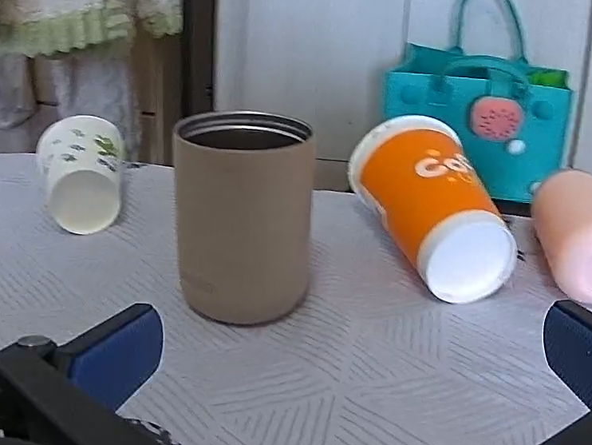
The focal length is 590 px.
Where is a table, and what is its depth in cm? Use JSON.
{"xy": [384, 384], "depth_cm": 27.5}
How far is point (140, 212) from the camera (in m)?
0.431
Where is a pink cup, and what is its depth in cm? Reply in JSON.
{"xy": [584, 248], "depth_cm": 34.2}
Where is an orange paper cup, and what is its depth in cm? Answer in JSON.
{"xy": [436, 208], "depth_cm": 35.2}
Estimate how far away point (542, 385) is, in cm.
27.9
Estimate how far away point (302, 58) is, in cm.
108.2
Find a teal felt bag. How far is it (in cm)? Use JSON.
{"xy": [476, 117], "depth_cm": 87.4}
